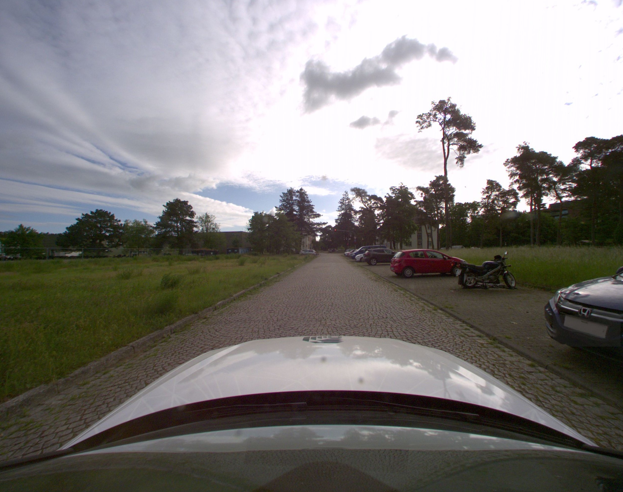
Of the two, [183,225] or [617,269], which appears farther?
[183,225]

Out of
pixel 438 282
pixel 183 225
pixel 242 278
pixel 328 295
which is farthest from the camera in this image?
pixel 183 225

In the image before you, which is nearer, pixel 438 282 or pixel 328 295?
pixel 328 295

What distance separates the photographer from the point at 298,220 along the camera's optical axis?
74938 mm

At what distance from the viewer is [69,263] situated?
2629cm

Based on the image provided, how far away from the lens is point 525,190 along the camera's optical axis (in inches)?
1789

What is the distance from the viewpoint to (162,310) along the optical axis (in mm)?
5606

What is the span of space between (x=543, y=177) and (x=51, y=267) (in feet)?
233

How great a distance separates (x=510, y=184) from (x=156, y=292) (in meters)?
57.6

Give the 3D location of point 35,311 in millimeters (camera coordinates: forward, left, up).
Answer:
(5286, 5817, -1364)

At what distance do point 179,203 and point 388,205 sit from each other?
65.8m

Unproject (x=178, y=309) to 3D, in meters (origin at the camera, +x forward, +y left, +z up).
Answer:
(5.79, 3.12, -1.47)

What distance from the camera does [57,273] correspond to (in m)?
18.5

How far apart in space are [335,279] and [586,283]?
367 inches

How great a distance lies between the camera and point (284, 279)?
43.6 feet

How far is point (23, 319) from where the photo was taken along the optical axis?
14.8 feet

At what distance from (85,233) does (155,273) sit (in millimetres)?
90718

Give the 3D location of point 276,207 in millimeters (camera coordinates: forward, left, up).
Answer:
(76740, 10985, 12111)

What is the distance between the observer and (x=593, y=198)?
42714 mm

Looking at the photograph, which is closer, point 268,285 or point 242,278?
point 268,285

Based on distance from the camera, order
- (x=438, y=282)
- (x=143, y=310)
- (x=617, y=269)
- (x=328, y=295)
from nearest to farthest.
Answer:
(x=617, y=269)
(x=143, y=310)
(x=328, y=295)
(x=438, y=282)

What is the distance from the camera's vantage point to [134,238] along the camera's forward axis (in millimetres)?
81897

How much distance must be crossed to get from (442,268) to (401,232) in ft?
185
